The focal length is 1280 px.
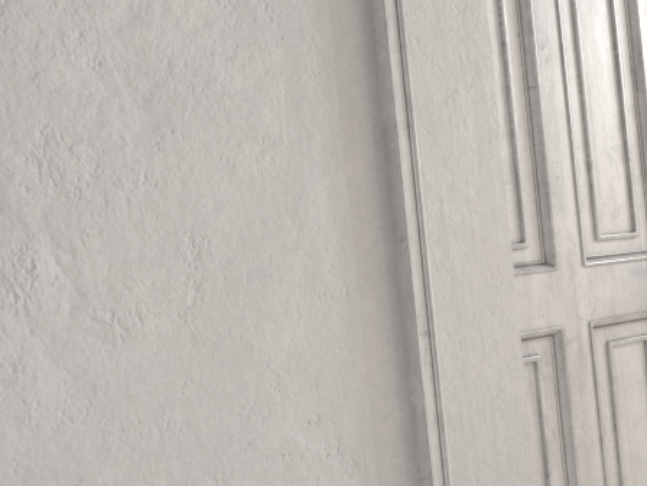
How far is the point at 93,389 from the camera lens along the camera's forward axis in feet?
8.58

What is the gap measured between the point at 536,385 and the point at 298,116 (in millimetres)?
1048

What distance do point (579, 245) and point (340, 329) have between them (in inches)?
36.1

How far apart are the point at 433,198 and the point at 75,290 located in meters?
1.00

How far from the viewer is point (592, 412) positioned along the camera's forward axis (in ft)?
11.7

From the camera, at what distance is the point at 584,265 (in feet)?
11.8

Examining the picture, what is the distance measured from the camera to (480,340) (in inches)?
129

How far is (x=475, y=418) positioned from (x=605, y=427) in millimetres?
566

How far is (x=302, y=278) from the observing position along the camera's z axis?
9.69 ft

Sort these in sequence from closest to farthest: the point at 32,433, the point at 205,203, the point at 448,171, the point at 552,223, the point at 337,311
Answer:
the point at 32,433, the point at 205,203, the point at 337,311, the point at 448,171, the point at 552,223

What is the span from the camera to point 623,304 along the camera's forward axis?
368 centimetres

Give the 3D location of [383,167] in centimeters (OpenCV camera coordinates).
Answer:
(15, -18, 313)

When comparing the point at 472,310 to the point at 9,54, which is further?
the point at 472,310

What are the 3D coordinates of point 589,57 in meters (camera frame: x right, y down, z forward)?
(0.78, -0.55, 3.71)

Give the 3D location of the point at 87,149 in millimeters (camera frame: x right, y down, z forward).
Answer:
(-472, -188, 2649)

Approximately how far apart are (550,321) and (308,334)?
85 cm

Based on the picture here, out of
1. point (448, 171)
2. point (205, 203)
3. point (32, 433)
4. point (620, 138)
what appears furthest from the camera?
point (620, 138)

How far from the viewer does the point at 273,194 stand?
292 cm

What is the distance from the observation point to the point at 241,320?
2.84 m

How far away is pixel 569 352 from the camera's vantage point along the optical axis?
3.52 metres

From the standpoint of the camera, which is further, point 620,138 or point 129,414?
point 620,138

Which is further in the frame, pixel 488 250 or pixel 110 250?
pixel 488 250

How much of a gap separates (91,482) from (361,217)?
90 cm
